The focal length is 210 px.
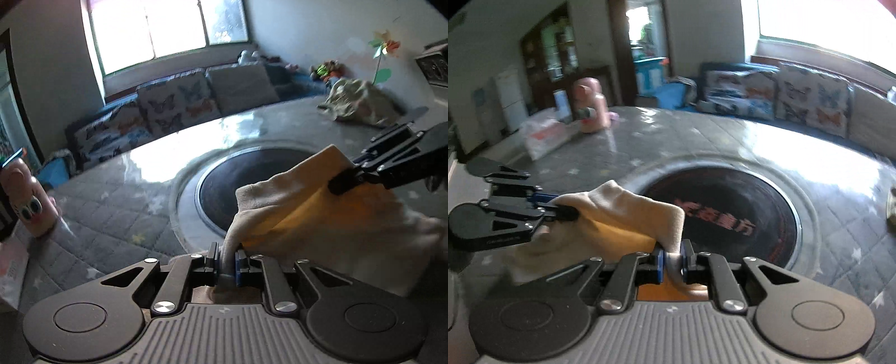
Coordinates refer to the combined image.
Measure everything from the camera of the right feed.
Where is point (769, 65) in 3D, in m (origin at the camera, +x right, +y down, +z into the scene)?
(0.873, -1.145, 1.456)

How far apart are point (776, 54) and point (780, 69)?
80.3cm

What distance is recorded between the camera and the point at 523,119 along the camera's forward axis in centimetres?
335.6

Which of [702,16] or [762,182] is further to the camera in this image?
[702,16]

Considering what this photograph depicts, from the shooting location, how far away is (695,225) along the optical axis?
263 mm

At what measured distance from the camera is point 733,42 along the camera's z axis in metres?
1.479

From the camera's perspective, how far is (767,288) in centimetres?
6.3

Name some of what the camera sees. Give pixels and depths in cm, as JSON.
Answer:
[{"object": "pink bottle", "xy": [590, 112], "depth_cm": 49.7}, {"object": "dark round inset", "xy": [742, 212], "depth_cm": 27.0}, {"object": "tissue pack", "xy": [543, 137], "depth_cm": 45.8}, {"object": "cloth", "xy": [622, 221], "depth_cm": 16.8}]

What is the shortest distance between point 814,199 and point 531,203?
0.391m

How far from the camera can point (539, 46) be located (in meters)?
2.829

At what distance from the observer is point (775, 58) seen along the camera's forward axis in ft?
4.936

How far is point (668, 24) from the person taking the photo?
1.631m

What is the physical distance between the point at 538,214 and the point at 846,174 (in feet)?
1.625

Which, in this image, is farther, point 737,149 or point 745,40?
point 745,40

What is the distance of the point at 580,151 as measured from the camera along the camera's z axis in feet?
1.511

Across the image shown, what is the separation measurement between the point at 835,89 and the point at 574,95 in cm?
169.5

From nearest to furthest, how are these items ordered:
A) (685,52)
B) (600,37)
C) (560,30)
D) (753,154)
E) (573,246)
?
(573,246) < (753,154) < (685,52) < (600,37) < (560,30)

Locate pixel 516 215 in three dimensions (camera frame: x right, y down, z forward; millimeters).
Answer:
(-151, 21, 159)
